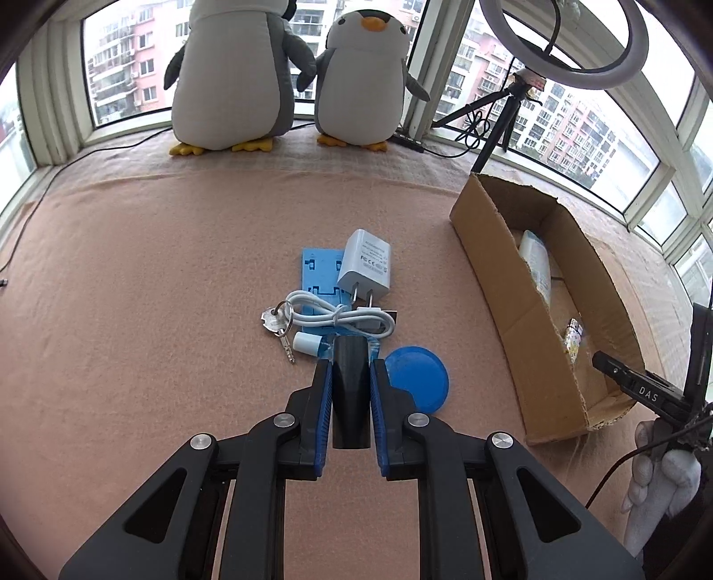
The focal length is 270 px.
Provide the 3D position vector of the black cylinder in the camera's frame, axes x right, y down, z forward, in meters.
(0.000, 0.035, 0.112)
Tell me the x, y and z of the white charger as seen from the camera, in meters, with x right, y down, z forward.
(0.009, -0.014, 0.184)
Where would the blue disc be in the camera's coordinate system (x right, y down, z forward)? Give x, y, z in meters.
(0.042, 0.048, 0.167)
